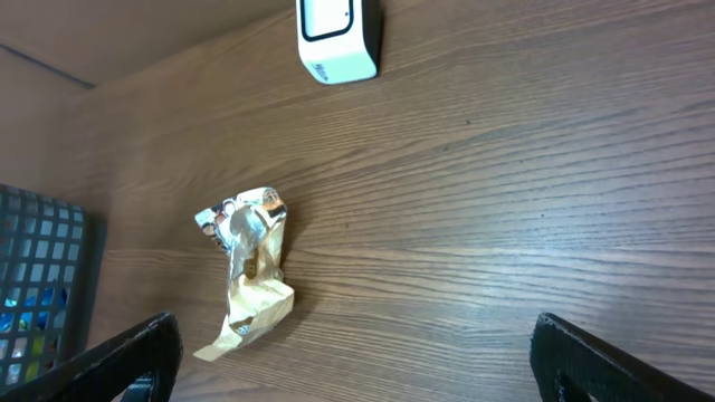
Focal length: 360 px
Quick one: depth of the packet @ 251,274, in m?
0.404
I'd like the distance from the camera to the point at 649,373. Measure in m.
0.062
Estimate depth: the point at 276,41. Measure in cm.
56.1
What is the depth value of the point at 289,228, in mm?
464
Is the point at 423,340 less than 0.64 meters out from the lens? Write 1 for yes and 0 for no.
1
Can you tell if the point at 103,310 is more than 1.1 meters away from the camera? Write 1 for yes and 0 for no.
0
